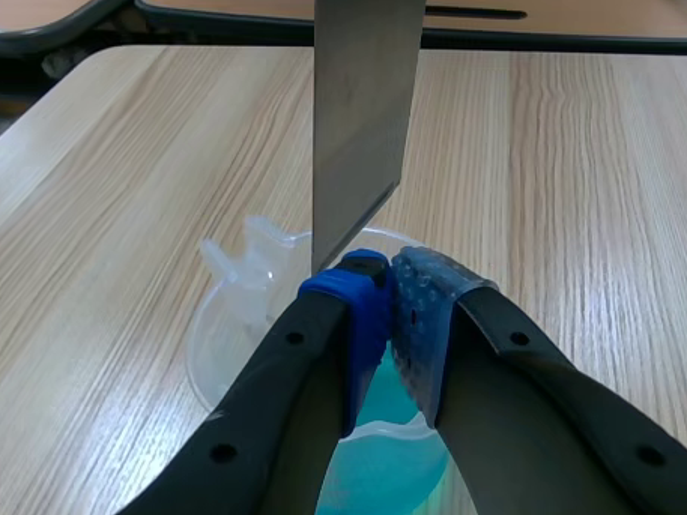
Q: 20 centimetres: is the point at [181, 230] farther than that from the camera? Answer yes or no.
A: yes
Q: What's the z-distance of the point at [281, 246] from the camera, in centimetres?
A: 23.7 centimetres
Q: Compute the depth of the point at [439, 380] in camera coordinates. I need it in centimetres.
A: 9.9 centimetres
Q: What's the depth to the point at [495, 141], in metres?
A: 0.419 metres
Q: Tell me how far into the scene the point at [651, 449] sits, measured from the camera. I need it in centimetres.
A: 6.4 centimetres
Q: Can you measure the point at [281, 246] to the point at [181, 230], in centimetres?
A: 16.1 centimetres
